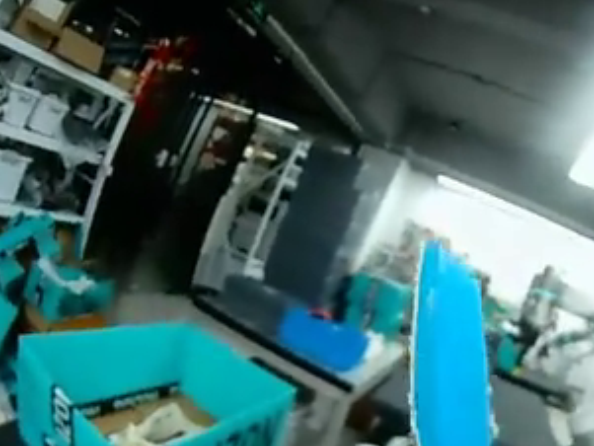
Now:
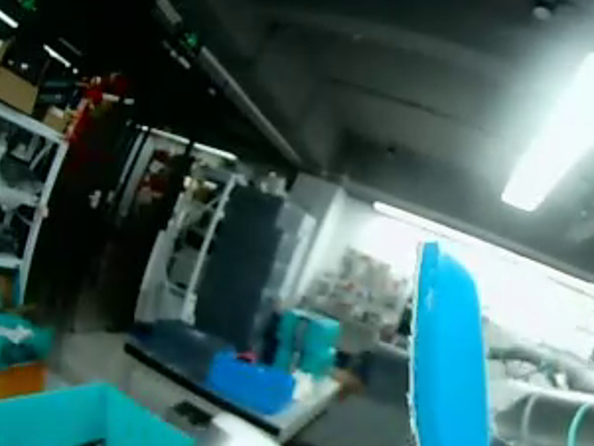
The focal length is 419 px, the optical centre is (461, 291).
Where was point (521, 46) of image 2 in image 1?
[592, 24]
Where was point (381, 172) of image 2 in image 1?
[446, 146]
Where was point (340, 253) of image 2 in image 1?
[401, 225]
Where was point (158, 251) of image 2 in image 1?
[220, 216]
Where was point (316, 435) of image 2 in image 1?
[390, 393]
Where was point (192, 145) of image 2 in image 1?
[255, 115]
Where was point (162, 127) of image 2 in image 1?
[225, 96]
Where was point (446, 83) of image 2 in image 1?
[516, 59]
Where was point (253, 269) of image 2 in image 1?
[328, 229]
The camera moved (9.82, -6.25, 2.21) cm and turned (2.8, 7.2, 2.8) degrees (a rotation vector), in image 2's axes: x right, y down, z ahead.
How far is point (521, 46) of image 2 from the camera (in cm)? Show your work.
In image 1: (592, 24)
Lens distortion: too large to triangulate
Depth by eye ≈ 247.9 cm
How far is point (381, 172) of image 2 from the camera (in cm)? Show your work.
In image 1: (446, 146)
Lens distortion: too large to triangulate
Depth by eye ≈ 518.1 cm
